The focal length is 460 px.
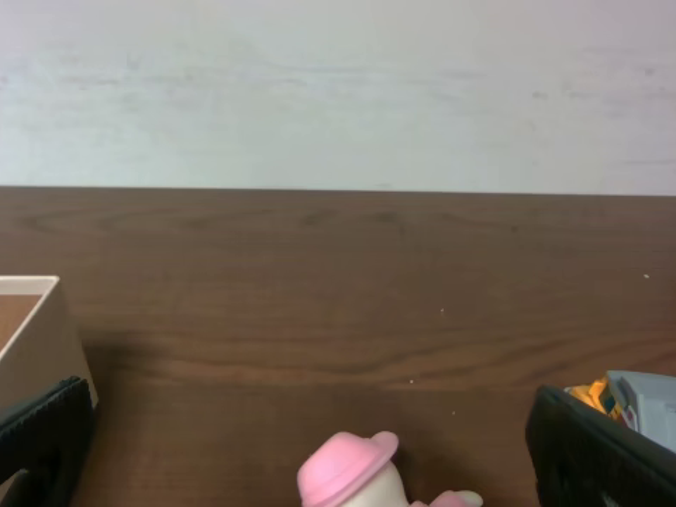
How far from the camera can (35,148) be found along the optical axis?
56.0 cm

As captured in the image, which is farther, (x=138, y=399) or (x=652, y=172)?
(x=652, y=172)

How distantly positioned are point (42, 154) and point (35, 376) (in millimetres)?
453

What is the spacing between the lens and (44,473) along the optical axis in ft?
0.259

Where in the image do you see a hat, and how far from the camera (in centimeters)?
[348,472], 21.3 centimeters

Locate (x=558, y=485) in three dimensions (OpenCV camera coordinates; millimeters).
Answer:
(41, 43, 88)

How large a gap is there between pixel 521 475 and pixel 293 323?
0.631 feet

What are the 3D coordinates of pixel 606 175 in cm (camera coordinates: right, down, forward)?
(34.5, -10.1, 61.5)

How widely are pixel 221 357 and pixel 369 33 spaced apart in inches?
15.12

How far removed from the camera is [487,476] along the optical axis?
273 mm

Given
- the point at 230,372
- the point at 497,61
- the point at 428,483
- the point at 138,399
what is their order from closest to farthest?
the point at 428,483
the point at 138,399
the point at 230,372
the point at 497,61

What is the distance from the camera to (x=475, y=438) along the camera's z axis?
0.294 meters

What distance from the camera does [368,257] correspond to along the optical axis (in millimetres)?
475

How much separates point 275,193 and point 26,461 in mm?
540

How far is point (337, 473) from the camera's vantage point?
21.3 cm

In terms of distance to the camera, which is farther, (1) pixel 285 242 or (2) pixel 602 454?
(1) pixel 285 242

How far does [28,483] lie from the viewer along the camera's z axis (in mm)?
77

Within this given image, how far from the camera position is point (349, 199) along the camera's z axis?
592 mm
